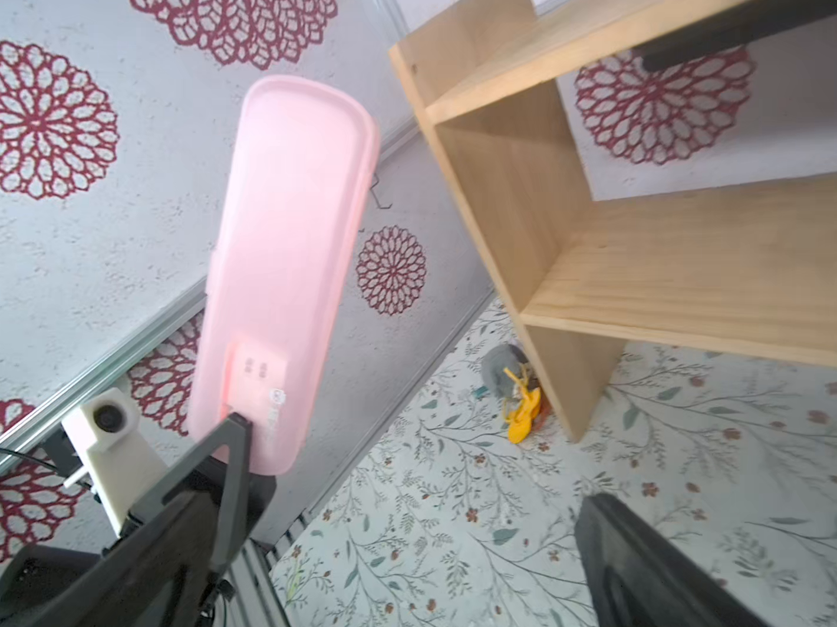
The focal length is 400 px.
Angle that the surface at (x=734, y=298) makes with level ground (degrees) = 2
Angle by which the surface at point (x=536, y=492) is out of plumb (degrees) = 90
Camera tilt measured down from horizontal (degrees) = 30
